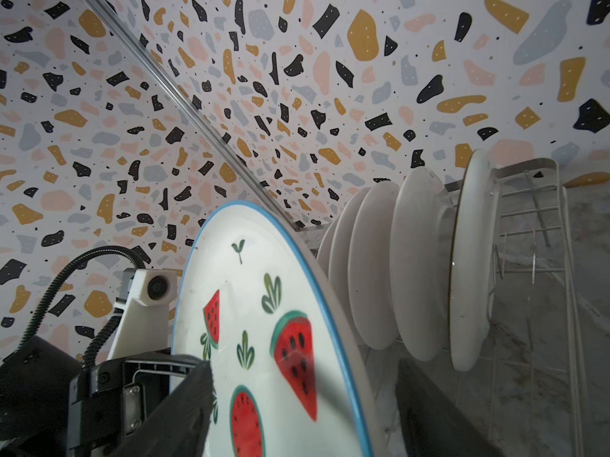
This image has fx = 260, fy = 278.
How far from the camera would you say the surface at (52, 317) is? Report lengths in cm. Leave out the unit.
62.7
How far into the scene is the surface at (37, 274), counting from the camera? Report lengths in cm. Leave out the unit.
61.9
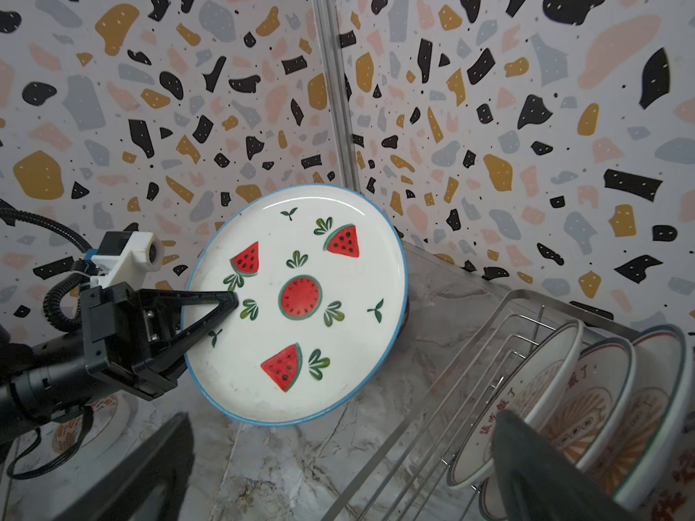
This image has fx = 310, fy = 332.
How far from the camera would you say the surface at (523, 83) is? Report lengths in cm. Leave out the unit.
40.6
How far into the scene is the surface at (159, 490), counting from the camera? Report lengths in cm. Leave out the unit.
7.8
